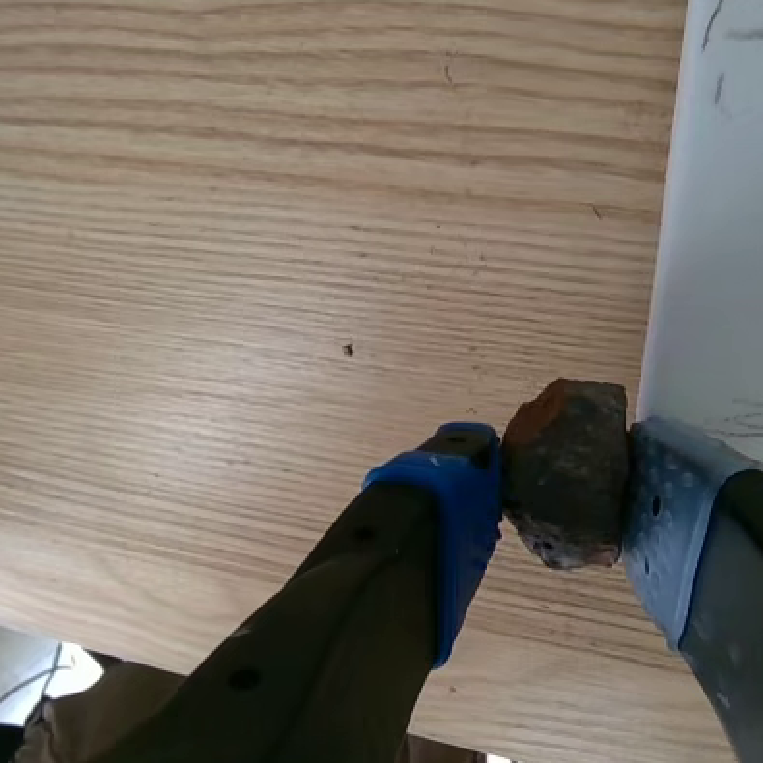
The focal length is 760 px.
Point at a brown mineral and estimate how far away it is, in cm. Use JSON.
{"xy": [568, 456], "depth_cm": 12.4}
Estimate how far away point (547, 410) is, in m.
0.126
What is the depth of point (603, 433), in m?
0.124
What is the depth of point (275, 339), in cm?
13.9
